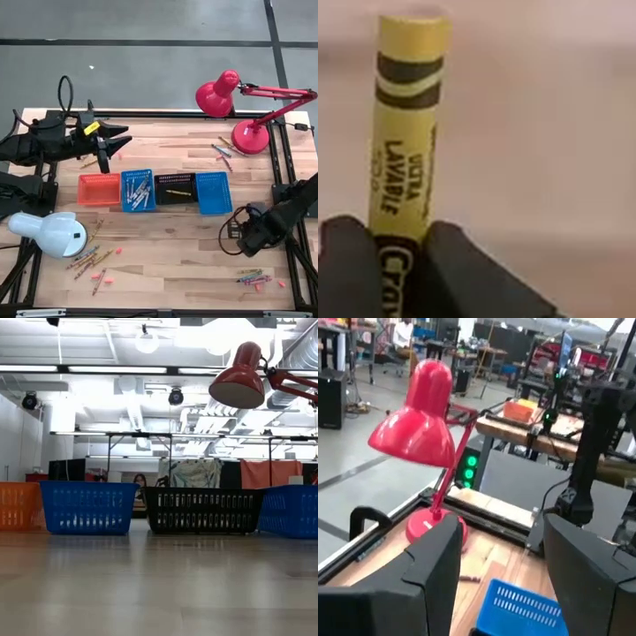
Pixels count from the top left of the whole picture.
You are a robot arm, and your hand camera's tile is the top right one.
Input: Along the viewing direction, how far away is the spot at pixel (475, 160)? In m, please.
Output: About 0.151 metres.
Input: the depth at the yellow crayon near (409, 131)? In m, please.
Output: About 0.093 metres.
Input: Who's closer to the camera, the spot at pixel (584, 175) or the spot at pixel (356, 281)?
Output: The spot at pixel (356, 281).
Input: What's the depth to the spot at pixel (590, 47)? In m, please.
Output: About 0.146 metres.
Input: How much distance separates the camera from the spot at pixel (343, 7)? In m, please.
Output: About 0.140 metres.
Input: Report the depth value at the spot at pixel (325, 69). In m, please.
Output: About 0.143 metres.
